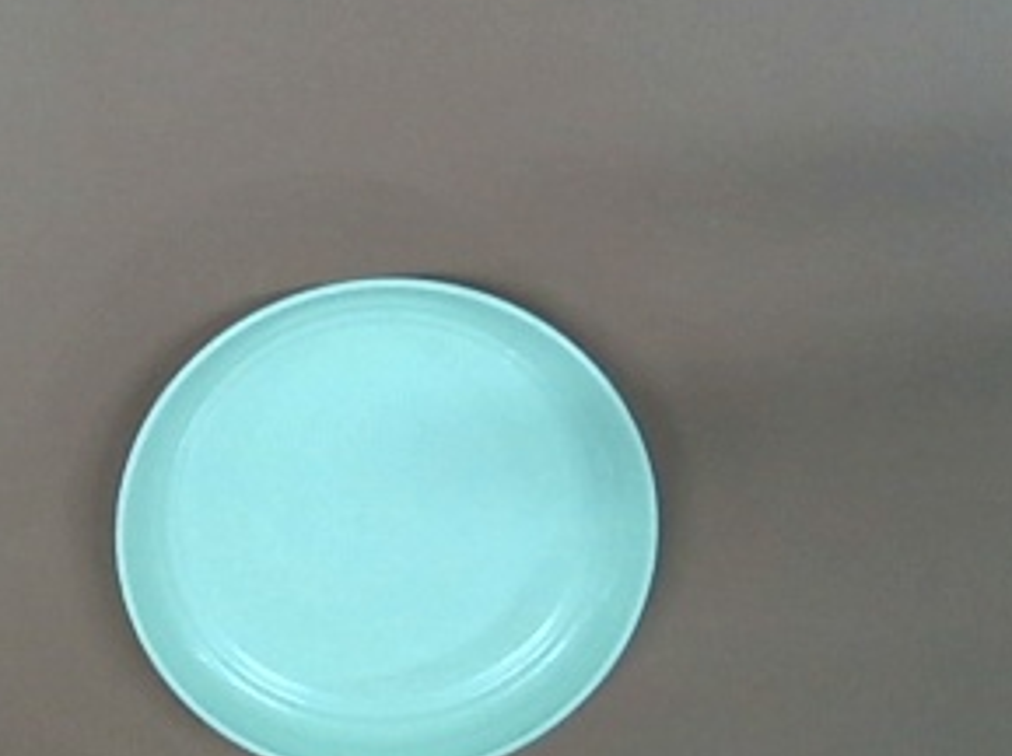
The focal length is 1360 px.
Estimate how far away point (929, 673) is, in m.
0.54
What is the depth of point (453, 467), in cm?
51.1
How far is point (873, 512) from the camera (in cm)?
52.2
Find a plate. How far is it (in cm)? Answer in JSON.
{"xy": [386, 495], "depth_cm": 51.4}
